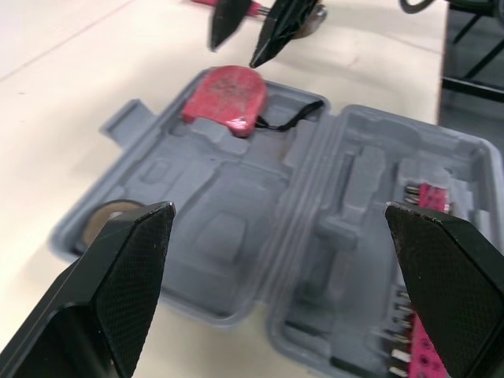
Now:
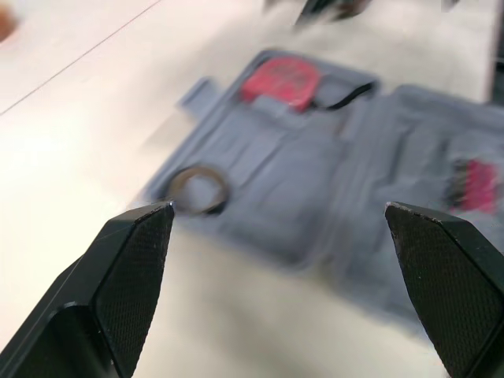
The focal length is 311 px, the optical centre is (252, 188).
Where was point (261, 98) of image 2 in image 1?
[199, 120]
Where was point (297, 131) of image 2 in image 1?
[238, 157]
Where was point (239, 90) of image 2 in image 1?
[176, 112]
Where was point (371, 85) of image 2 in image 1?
[318, 106]
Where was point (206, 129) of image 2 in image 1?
[135, 157]
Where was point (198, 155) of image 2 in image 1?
[123, 187]
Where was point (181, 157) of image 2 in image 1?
[103, 189]
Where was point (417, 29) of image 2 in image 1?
[366, 52]
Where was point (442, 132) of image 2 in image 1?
[392, 155]
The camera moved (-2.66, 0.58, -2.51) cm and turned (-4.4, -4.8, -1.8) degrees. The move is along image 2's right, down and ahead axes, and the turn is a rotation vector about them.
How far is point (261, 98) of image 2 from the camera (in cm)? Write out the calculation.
Same point in image 1: (199, 120)
Lens distortion: small
Without the rotation = (199, 120) rotated by (4.4, 4.8, 1.8) degrees = (227, 94)
Shift in x = 227 - 261 = -34 px
Pixels from centre = 227 - 252 = -25 px
Depth = (focal length × move right - pixels from centre × move ahead) / shift = (311 × (-2.66) - (-25) × (-2.51)) / (-34) = (-827.26 - 62.75) / (-34) = -890.01 / (-34) = 26.2 cm
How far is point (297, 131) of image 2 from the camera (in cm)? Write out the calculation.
Same point in image 1: (238, 157)
Lens distortion: small
Without the rotation = (238, 157) rotated by (4.4, 4.8, 1.8) degrees = (265, 133)
Shift in x = 265 - 297 = -32 px
Pixels from centre = 265 - 252 = 13 px
Depth = (focal length × move right - pixels from centre × move ahead) / shift = (311 × (-2.66) - 13 × (-2.51)) / (-32) = (-827.26 - (-32.63)) / (-32) = -794.63 / (-32) = 24.8 cm
